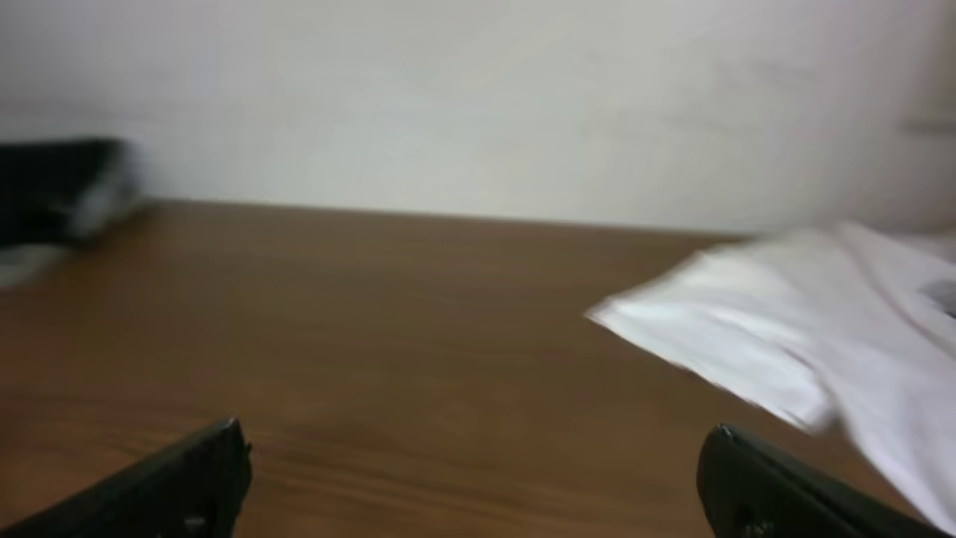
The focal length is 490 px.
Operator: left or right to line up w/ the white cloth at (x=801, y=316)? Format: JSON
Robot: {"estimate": "right"}
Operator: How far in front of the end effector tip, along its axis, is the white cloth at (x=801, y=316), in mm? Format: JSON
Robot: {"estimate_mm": 282}
